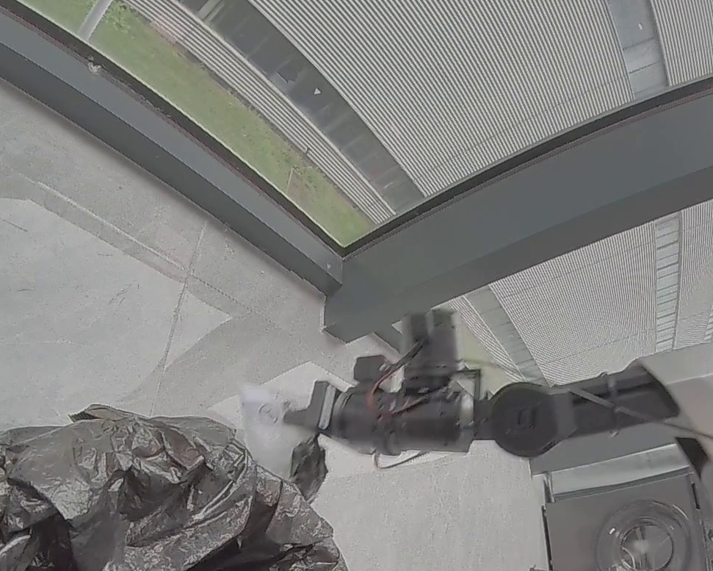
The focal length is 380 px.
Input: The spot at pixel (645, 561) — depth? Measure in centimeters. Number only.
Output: 121.6
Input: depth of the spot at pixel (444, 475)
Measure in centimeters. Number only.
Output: 79.4
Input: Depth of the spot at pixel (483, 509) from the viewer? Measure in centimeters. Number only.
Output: 90.8
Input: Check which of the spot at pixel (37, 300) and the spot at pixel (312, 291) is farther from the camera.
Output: spot at pixel (312, 291)
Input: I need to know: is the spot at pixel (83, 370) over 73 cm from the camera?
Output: No
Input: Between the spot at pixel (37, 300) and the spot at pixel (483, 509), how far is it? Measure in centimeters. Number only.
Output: 108.9
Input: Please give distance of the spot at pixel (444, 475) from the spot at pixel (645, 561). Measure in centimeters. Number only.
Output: 148.0
